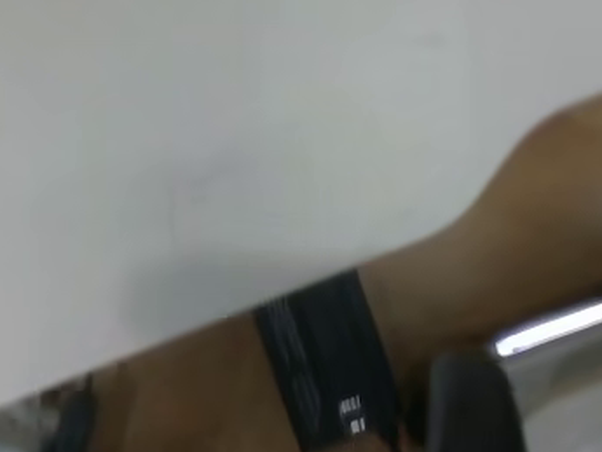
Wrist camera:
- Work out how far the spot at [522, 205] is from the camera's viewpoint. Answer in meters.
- About 0.430 meters.
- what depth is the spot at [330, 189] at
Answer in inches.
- About 15.1 inches.
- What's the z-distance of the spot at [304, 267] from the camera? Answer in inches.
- About 15.1 inches.
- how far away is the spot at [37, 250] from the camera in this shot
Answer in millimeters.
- About 381 millimeters.
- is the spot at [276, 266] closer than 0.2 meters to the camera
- No.
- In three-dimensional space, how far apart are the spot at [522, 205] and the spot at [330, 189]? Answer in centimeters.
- About 9.1 centimeters.
